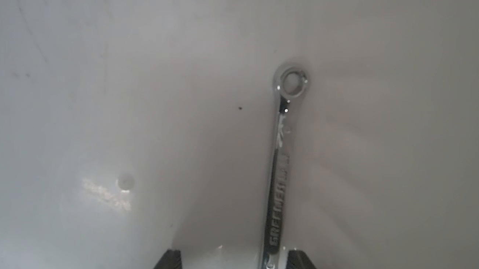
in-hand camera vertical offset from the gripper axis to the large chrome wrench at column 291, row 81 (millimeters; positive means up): +57
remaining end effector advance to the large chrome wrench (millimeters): 27
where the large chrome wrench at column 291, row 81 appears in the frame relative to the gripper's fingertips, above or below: above
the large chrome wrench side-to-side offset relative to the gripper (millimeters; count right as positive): +20
